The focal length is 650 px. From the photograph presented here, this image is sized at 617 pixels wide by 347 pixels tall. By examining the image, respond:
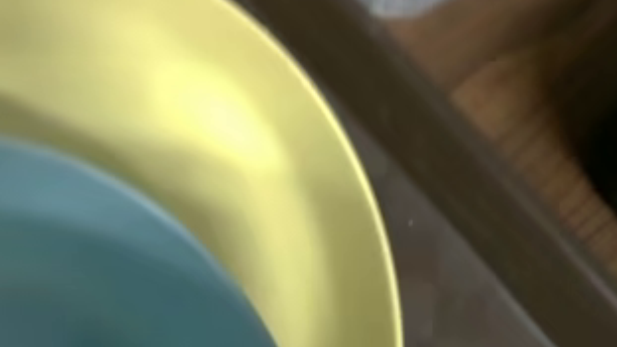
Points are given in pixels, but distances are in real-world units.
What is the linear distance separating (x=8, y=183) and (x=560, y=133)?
0.460ft

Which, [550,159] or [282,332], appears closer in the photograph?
[282,332]

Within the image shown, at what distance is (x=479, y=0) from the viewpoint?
0.193 metres

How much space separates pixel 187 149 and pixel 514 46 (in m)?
0.098

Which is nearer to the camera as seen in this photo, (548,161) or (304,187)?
(304,187)

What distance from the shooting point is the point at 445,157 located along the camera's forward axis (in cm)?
17.1

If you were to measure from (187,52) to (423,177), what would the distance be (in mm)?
66

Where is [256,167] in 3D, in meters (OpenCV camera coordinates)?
(-0.012, -0.001, 0.149)

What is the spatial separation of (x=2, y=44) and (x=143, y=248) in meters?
0.062

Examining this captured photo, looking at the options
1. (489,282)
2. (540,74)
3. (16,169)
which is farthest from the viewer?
(540,74)

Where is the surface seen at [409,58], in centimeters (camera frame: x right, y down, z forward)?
(2.6, -3.1, 17.9)

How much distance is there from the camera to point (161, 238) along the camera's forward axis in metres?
0.139

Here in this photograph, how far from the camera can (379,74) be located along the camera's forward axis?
0.576 feet

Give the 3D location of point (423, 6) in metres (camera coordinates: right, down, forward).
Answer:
(0.030, -0.046, 0.186)

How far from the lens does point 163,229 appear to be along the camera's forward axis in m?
0.140

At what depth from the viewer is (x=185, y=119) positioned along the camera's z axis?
15.0 cm

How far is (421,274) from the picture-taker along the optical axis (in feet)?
0.525

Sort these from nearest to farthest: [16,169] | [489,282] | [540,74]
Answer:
[16,169], [489,282], [540,74]

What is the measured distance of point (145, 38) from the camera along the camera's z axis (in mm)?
150

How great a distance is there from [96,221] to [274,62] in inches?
2.12

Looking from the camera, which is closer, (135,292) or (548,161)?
(135,292)

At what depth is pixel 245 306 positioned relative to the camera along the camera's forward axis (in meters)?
0.140

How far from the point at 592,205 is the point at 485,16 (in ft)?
0.189
